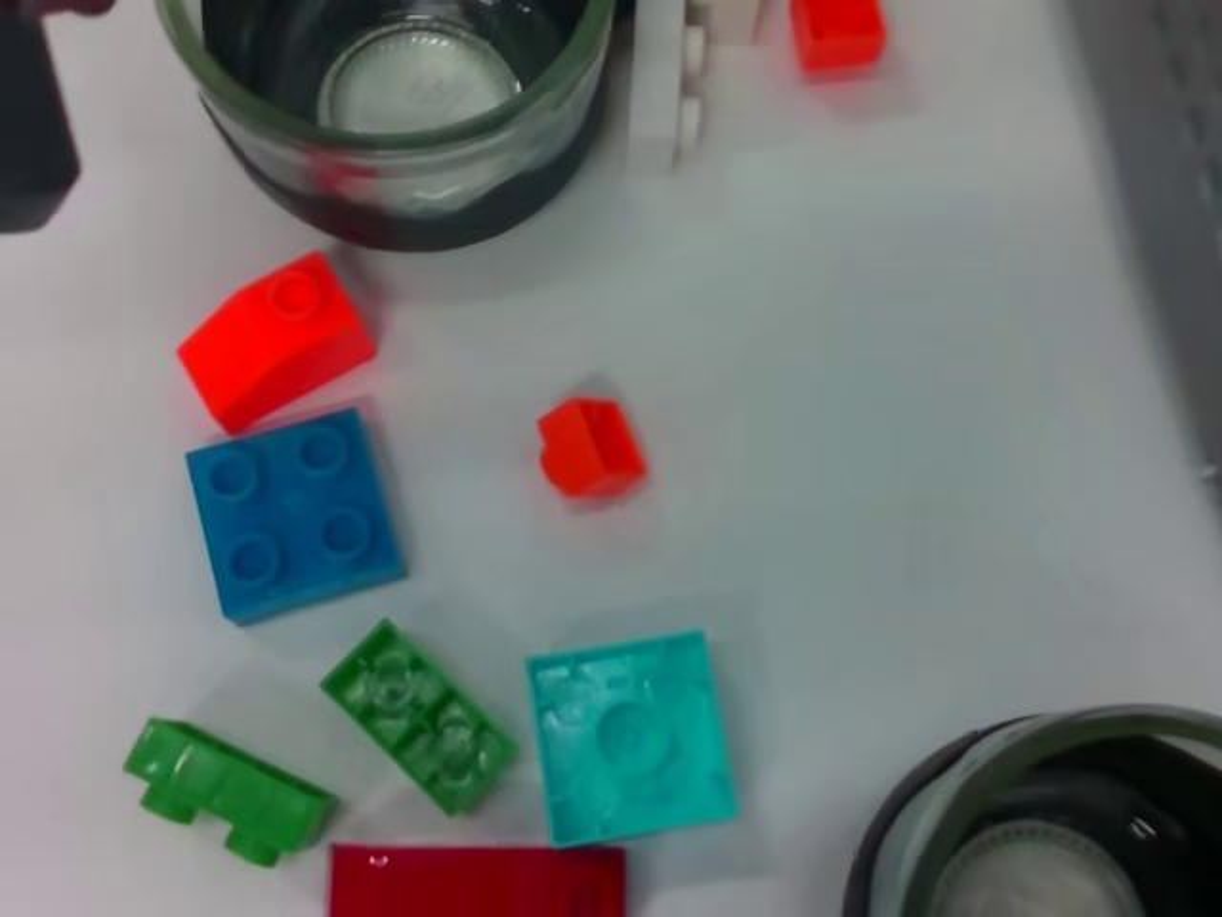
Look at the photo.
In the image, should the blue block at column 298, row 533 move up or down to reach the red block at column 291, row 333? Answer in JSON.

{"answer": "up"}

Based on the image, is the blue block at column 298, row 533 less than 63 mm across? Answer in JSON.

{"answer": true}

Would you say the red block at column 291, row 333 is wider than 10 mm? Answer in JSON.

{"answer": true}

